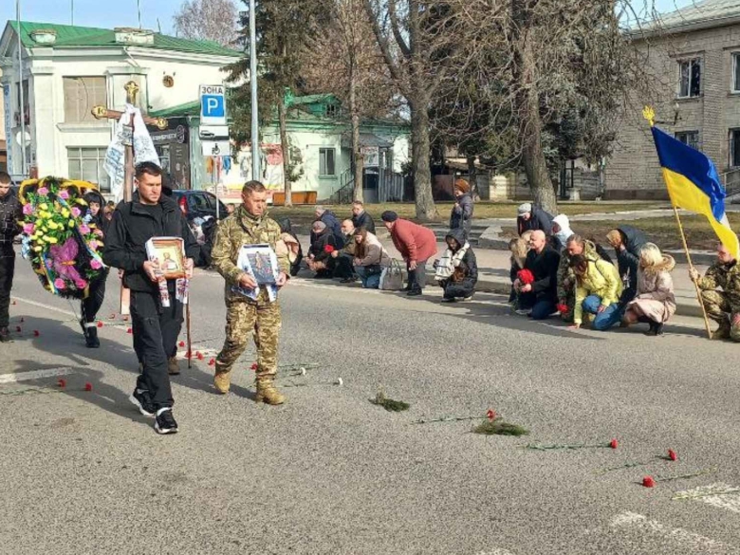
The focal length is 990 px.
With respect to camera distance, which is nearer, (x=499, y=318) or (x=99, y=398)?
(x=99, y=398)

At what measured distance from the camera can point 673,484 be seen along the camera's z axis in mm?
5724

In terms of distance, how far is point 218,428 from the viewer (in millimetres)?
6813

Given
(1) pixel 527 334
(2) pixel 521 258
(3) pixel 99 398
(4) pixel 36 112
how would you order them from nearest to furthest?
(3) pixel 99 398 < (1) pixel 527 334 < (2) pixel 521 258 < (4) pixel 36 112

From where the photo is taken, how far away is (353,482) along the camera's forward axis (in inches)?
222

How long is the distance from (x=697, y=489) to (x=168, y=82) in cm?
5262

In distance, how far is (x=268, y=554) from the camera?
456 cm

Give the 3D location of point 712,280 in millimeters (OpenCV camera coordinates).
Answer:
(3727, 31, 11167)

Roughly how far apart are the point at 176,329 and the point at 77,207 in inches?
141

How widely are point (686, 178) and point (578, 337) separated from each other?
7.01 ft

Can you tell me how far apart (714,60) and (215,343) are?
3725cm

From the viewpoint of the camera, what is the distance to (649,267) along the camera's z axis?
11.5 metres

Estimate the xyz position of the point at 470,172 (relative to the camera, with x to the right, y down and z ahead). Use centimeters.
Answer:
(467, -494, 4706)

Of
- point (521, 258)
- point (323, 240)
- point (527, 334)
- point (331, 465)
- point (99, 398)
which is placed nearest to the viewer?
point (331, 465)

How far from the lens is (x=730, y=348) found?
10.3 metres

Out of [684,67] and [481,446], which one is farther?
[684,67]

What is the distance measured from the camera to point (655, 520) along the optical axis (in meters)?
5.12

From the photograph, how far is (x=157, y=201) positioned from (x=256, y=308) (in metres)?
1.12

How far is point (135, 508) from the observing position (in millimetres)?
5162

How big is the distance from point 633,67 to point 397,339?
1459cm

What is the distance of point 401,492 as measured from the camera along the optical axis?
17.9 ft

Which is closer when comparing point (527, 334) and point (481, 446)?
point (481, 446)

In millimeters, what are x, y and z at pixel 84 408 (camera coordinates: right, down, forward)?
(-2151, 989, 7375)
